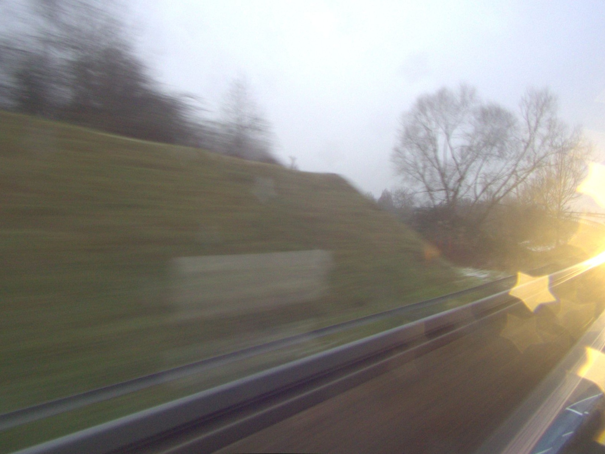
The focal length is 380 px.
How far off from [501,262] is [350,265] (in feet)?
64.9

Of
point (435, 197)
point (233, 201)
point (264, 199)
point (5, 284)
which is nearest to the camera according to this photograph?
point (5, 284)

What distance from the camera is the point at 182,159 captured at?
8.52m

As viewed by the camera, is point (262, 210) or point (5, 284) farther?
point (262, 210)

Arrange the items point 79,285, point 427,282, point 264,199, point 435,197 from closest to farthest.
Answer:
point 79,285
point 264,199
point 427,282
point 435,197

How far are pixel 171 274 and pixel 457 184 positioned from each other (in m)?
31.6

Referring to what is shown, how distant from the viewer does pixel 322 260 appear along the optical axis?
27.4 ft

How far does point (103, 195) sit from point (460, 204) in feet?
97.3

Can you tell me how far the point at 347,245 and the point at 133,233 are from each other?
5.34 meters

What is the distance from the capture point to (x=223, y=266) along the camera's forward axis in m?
6.40

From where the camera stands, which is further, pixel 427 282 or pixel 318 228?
pixel 427 282

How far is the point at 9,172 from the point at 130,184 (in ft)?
6.12

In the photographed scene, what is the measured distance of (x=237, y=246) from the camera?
703 cm

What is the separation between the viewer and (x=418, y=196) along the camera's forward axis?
3139cm

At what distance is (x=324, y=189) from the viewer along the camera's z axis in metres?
12.0

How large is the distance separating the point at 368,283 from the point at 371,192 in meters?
6.36

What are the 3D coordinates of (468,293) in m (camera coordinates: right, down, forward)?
(4.74, 1.84, 11.17)

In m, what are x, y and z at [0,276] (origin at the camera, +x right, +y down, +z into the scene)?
(-3.55, 0.56, 4.18)

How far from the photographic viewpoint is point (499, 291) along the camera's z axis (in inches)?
553

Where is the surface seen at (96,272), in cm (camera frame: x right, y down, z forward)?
(-280, 60, 492)

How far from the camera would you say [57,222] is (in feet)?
17.3

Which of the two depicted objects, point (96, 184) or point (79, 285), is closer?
point (79, 285)

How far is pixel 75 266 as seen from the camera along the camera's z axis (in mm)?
4851
